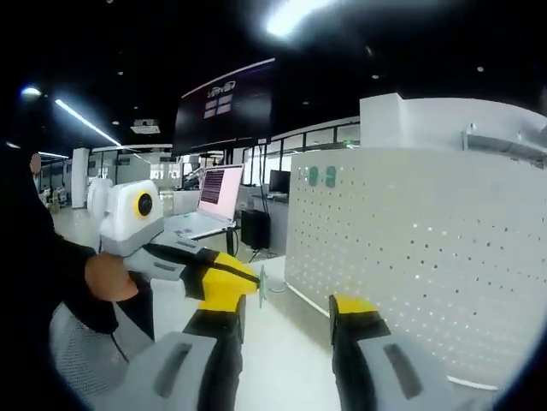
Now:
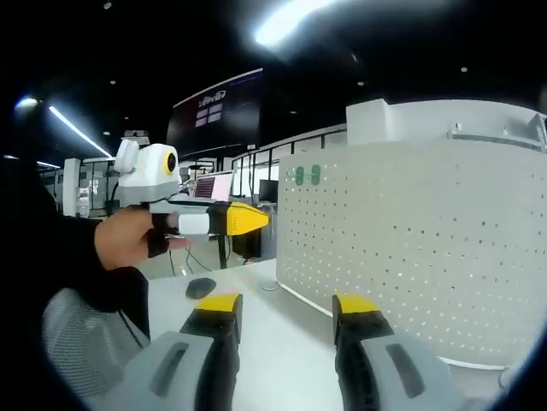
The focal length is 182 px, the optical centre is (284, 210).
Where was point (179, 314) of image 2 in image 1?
[184, 313]
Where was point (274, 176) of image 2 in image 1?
[286, 167]
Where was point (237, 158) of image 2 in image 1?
[248, 148]
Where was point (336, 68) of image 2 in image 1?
[350, 60]
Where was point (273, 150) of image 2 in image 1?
[285, 140]
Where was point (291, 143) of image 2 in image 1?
[303, 133]
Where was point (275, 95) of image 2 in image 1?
[288, 85]
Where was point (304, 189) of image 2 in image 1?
[318, 191]
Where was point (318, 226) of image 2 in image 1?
[331, 232]
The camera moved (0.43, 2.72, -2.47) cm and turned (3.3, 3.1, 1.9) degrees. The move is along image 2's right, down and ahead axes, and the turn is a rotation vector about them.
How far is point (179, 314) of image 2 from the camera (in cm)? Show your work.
In image 1: (184, 313)
Lens distortion: too large to triangulate
Depth by eye ≈ 31.6 cm
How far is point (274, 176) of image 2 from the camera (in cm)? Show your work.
In image 1: (286, 167)
Lens distortion: small
Without the rotation = (286, 167) rotated by (-3.3, -3.1, -1.9) degrees = (275, 178)
Parallax in y = 178 - 176 = 2 px, too small to triangulate
Depth by eye ≈ 486.5 cm
